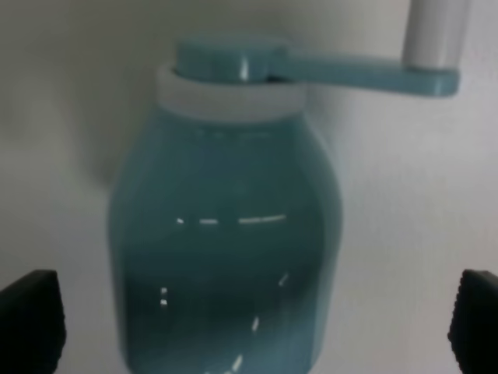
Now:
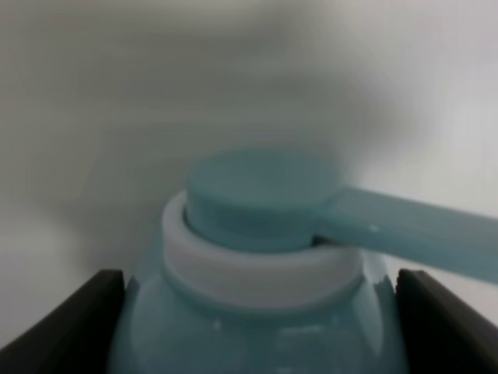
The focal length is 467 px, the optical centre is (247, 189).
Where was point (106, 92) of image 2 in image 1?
[104, 13]
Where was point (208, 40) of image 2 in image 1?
out of view
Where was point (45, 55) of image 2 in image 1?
out of view
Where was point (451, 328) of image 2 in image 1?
on the gripper
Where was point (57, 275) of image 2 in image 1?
[61, 180]
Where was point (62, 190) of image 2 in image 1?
[65, 103]
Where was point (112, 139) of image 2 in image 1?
[109, 56]
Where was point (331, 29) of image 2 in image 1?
out of view
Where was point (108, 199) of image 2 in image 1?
[106, 111]
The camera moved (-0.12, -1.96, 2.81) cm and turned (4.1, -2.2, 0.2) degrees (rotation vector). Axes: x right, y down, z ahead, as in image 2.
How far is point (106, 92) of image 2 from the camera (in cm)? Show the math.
In image 1: (104, 13)
Lens distortion: small
Without the rotation = (104, 13) rotated by (-4.1, 2.2, -0.2) degrees = (126, 52)
Disparity in y = 52 − 92 = -40 px
Pixels from centre = 52 − 189 = -137 px
Depth = (focal length × move down − pixels from centre × move ahead) ÷ disparity = (467 × (-1.96) − (-137) × 2.81) ÷ (-40) = (-915.32 − (-384.97)) ÷ (-40) = -530.35 ÷ (-40) = 13.3 cm
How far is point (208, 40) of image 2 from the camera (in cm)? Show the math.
In image 1: out of view, so can't triangulate
Estimated depth ≈ 13.4 cm
